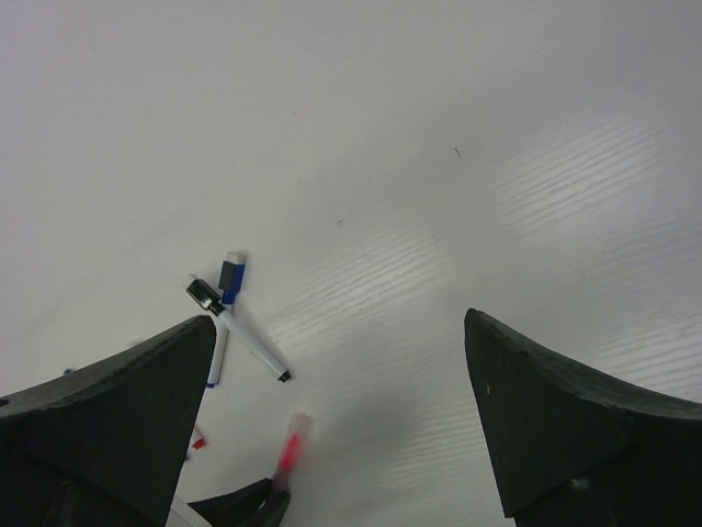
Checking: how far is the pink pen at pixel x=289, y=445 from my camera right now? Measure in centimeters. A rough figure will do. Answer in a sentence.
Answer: From the lens, the pink pen at pixel x=289, y=445 is about 32 centimeters away.
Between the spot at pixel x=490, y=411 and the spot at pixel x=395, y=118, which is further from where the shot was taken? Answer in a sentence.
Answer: Seen from the camera, of the spot at pixel x=395, y=118 and the spot at pixel x=490, y=411 the further one is the spot at pixel x=395, y=118.
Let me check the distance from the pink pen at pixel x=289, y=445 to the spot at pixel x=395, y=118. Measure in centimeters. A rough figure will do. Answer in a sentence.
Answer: A straight line from the pink pen at pixel x=289, y=445 to the spot at pixel x=395, y=118 would be 25 centimeters long.
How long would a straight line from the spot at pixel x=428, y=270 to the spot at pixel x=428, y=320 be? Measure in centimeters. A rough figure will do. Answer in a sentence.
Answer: distance from the spot at pixel x=428, y=270 to the spot at pixel x=428, y=320 is roughly 3 centimeters
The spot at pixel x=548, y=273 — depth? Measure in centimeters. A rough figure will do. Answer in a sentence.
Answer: Measured from the camera, the spot at pixel x=548, y=273 is 25 centimeters away.
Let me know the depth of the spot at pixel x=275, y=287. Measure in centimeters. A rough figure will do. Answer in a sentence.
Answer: The depth of the spot at pixel x=275, y=287 is 33 centimeters.
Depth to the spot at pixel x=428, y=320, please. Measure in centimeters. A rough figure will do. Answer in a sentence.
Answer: Measured from the camera, the spot at pixel x=428, y=320 is 28 centimeters away.
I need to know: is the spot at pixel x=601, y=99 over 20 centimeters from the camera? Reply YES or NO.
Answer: YES.
